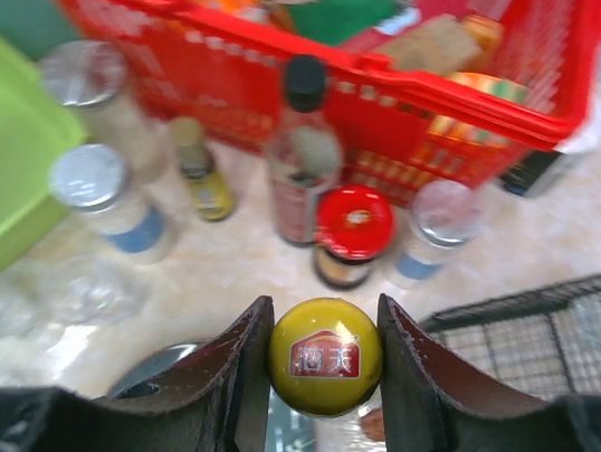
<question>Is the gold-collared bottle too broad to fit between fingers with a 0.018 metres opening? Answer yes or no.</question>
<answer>Yes.</answer>
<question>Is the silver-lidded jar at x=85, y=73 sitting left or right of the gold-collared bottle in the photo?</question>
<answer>Left.</answer>
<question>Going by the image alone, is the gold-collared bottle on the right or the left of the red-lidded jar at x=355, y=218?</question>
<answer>Left.</answer>
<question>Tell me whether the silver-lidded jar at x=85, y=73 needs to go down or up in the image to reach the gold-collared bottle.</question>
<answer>Down.</answer>
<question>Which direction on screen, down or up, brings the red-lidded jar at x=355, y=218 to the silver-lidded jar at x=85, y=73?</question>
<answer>Up.</answer>
